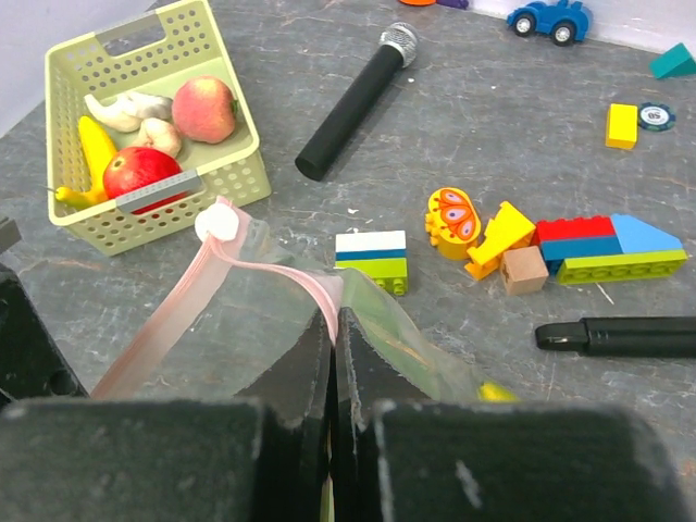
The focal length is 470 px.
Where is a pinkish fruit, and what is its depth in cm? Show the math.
Pixel: (204, 109)
Edges: (203, 76), (203, 141)
Apparent size = 141 − 76 = 65 px
Physical size ≈ 7.0 cm
Distance from the camera = focal length × physical size / apparent size = 470 × 7.0 / 65 = 50.6 cm
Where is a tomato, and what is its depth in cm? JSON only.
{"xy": [133, 170], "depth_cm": 45.7}
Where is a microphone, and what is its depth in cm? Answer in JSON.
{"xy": [680, 336], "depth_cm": 35.5}
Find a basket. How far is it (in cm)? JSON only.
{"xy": [246, 178], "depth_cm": 47.3}
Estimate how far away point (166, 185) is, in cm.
43.0
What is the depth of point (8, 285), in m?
0.120
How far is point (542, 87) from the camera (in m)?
0.538
